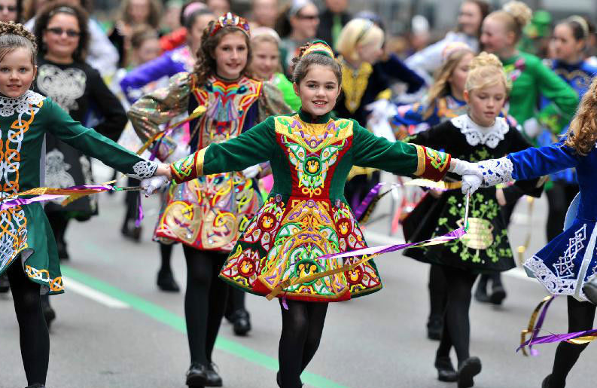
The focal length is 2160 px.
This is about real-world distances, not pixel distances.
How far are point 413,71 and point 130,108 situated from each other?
7.16 m

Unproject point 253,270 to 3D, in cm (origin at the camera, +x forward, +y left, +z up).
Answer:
(1036, 22, -37)

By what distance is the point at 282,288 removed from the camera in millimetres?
10087

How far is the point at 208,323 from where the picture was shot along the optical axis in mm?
12270

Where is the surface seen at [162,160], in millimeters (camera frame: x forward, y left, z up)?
(13119, 825, 206)

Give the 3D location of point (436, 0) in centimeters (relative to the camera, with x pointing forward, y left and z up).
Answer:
(5644, -361, 507)

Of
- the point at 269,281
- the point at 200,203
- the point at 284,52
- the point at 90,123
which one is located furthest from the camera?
the point at 284,52

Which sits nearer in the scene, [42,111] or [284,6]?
[42,111]

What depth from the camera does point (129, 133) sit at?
16108 mm

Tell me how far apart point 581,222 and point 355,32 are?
7394 mm

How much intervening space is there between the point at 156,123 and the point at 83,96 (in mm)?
1901

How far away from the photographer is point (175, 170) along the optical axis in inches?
413

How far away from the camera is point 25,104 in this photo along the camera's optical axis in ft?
34.6

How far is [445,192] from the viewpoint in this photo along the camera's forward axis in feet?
41.7

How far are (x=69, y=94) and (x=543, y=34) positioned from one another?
42.8ft

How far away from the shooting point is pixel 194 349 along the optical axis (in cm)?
1167

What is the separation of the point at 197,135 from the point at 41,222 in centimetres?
203

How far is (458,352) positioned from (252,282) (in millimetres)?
2119

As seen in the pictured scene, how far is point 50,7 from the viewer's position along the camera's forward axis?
14.8 metres

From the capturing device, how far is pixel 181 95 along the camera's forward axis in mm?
12506

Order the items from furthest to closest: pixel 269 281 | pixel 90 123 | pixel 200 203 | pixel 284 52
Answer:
1. pixel 284 52
2. pixel 90 123
3. pixel 200 203
4. pixel 269 281

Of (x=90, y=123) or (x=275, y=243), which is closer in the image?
(x=275, y=243)

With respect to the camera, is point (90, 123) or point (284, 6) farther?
point (284, 6)
